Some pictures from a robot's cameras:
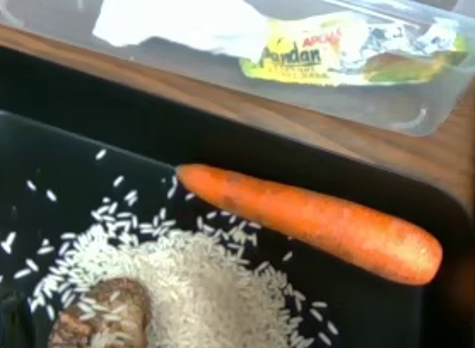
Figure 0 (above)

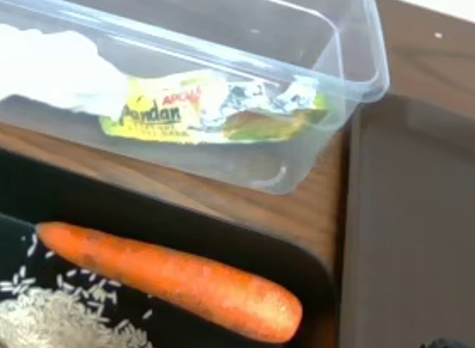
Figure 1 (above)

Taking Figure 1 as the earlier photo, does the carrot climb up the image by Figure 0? Yes
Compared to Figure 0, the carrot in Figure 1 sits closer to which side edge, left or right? Left
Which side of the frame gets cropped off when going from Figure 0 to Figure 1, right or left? Left
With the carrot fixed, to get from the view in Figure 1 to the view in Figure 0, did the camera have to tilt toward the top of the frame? No
